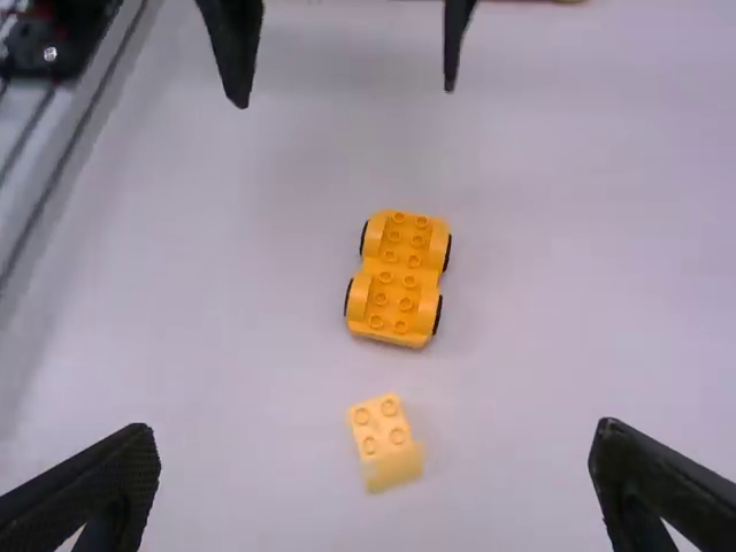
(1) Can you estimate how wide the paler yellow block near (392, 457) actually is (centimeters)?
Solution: 3.1 centimeters
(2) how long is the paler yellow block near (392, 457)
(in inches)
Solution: 1.9 inches
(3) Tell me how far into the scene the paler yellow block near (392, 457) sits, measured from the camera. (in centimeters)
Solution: 25.0 centimeters
